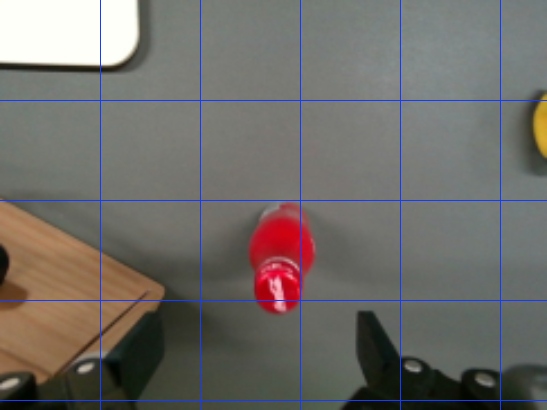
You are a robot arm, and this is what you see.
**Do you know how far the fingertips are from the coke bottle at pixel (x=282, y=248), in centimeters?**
roughly 7.0 cm

